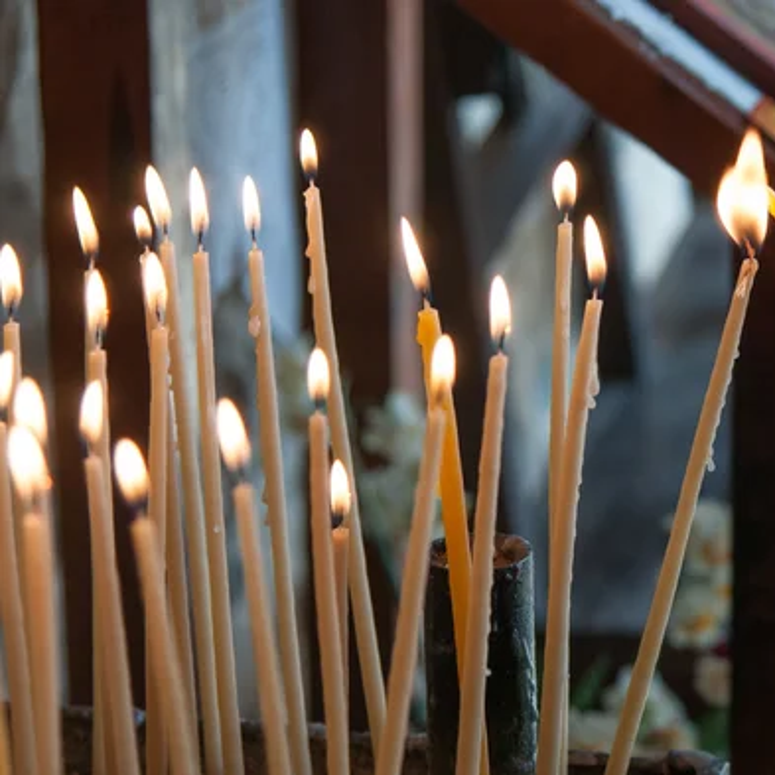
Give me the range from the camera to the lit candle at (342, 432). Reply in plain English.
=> About 92.4 cm from the camera.
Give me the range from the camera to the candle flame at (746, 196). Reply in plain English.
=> About 84.7 cm from the camera.
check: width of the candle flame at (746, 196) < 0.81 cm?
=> no
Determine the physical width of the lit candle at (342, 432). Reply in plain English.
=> Approximately 0.7 cm.
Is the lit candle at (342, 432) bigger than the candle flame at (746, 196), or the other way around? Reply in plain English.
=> Larger one: the lit candle.
